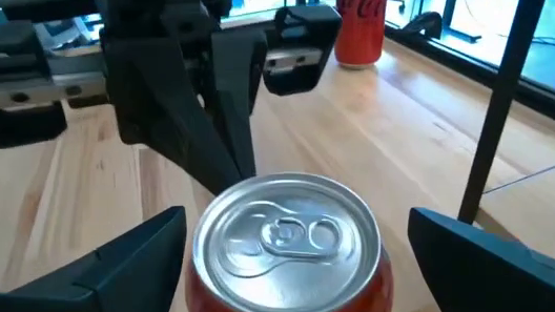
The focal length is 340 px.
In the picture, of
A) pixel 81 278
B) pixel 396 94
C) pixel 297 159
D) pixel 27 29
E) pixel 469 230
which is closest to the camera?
pixel 81 278

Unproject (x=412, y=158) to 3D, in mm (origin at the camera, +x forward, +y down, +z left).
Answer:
(315, 2, -124)

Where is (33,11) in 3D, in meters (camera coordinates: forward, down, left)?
(0.760, -0.327, 0.550)

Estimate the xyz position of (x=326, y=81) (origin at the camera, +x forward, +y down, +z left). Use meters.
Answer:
(0.457, -0.099, -0.065)

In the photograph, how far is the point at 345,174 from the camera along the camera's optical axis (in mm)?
304

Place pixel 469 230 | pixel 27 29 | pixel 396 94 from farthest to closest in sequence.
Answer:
1. pixel 396 94
2. pixel 27 29
3. pixel 469 230

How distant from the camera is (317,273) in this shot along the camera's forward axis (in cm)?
8.7

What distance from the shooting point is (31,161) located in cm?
35.3

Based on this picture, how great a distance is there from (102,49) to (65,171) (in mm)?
236

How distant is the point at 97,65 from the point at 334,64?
0.39 m

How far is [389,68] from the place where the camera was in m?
0.47

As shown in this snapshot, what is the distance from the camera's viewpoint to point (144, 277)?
7.6 cm

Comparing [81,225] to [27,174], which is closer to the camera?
[81,225]

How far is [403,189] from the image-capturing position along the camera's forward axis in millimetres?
283

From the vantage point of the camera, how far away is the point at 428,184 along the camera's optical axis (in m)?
0.29

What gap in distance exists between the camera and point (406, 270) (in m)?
0.22

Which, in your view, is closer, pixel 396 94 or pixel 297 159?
pixel 297 159

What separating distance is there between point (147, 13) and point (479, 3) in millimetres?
4293

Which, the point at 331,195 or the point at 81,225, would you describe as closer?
the point at 331,195

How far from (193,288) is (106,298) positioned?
0.03 m

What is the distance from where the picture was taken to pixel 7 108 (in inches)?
5.99

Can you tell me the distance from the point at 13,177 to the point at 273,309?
1.194ft

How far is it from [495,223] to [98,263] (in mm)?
207
